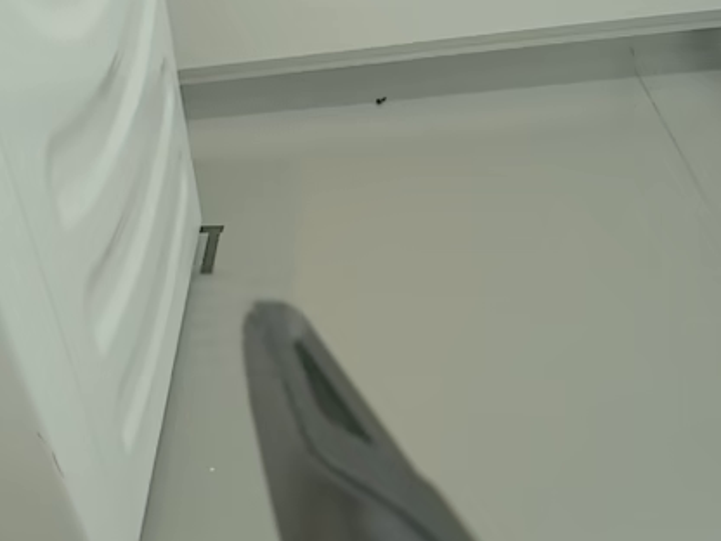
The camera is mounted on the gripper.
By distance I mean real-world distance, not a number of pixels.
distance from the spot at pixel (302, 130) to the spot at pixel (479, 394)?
44.2 cm

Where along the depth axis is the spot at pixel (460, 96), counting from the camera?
109.2 cm

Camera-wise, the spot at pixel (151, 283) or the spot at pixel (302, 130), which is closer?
the spot at pixel (151, 283)

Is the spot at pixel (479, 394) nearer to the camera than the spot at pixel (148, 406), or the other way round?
the spot at pixel (148, 406)

